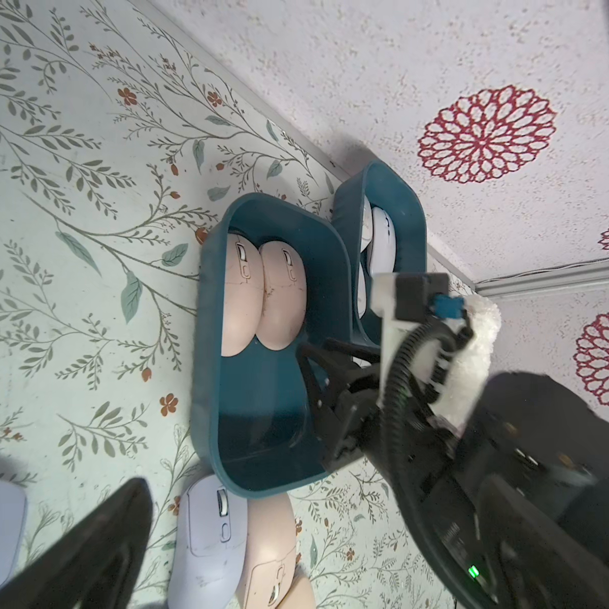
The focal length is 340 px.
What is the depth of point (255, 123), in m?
0.41
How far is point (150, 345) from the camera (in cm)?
29.2
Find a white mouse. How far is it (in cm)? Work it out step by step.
Pixel: (212, 512)
Opposite edges: (176, 539), (245, 548)
Size in pixels = sqrt((245 - 176)^2 + (548 - 539)^2) = 70 px
Physical size ≈ 5.6 cm
Depth = focal length * physical size / size in pixels = 340 * 5.6 / 70 = 27.2 cm
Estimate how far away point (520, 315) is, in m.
0.83
